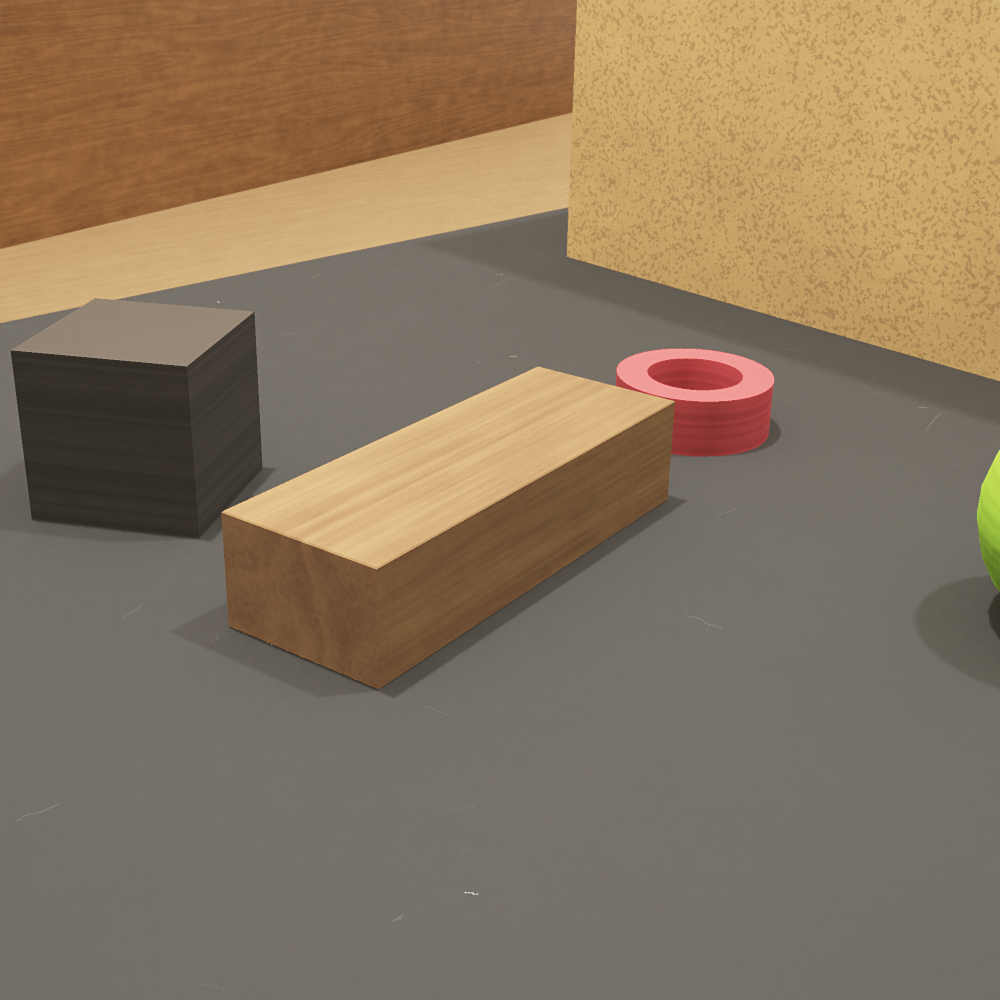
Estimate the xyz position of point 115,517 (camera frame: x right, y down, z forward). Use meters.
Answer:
(-0.109, 0.005, 0.409)

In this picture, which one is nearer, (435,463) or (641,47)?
(435,463)

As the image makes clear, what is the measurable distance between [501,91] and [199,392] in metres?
5.35

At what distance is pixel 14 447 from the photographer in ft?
1.52

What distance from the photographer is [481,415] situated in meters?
0.41

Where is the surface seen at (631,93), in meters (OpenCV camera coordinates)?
(0.058, -0.178, 0.634)

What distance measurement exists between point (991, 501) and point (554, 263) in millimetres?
357

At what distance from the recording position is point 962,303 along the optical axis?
543 mm

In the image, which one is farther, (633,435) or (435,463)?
(633,435)

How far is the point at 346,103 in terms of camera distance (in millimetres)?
4824

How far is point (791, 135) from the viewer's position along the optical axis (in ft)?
1.90

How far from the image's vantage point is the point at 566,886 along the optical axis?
0.27 m

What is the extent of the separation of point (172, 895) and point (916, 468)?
287 mm

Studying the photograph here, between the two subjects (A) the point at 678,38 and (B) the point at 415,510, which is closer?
(B) the point at 415,510

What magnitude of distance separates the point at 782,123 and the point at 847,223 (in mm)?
49

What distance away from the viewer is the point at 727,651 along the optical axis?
355mm

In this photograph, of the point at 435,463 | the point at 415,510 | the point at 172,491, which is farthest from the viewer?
the point at 172,491

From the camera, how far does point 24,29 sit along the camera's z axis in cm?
374.0

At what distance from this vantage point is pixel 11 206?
384.5 centimetres

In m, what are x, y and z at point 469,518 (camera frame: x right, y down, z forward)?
(-0.007, 0.004, 0.349)

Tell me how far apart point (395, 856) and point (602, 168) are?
1.448ft

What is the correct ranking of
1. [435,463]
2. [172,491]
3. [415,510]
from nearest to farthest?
[415,510] → [435,463] → [172,491]

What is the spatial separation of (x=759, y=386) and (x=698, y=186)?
0.18 meters
